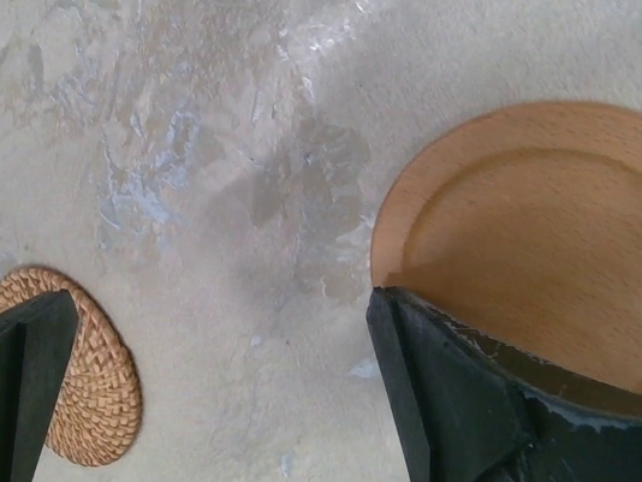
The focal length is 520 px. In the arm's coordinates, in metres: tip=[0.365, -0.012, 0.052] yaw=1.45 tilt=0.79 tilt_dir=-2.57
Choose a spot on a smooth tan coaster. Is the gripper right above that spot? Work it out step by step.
Smooth tan coaster: at (564, 225)
Where the gripper would land: (285, 263)
Gap right in the picture ≈ 0.080 m
Gap up in the picture ≈ 0.027 m
Picture right, in the arm's axes = (cos(yaw), sin(yaw)) = (cos(1.45), sin(1.45)) = (0.121, 0.993)
Picture up, in the arm's axes = (-sin(yaw), cos(yaw)) = (-0.993, 0.121)
Move = gap right · picture right + gap up · picture up = 0.080 · (0.121, 0.993) + 0.027 · (-0.993, 0.121) = (-0.017, 0.083) m
Goal = tip + move = (0.365, -0.012) + (-0.017, 0.083) = (0.348, 0.071) m
Length of the move = √((-0.017)² + 0.083²) = 0.085 m
Lined up (within 0.02 m)? 0.085 ≥ 0.02, so no
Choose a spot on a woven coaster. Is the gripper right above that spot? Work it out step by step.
Woven coaster: at (96, 416)
Where the gripper would land: (285, 263)
Gap right in the picture ≈ -0.098 m
Gap up in the picture ≈ -0.097 m
Picture right, in the arm's axes = (cos(yaw), sin(yaw)) = (cos(1.45), sin(1.45)) = (0.121, 0.993)
Picture up, in the arm's axes = (-sin(yaw), cos(yaw)) = (-0.993, 0.121)
Move = gap right · picture right + gap up · picture up = -0.098 · (0.121, 0.993) + (-0.097) · (-0.993, 0.121) = (0.084, -0.109) m
Goal = tip + move = (0.365, -0.012) + (0.084, -0.109) = (0.449, -0.121) m
Length of the move = √(0.084² + (-0.109)²) = 0.138 m
Lined up (within 0.02 m)? 0.138 ≥ 0.02, so no
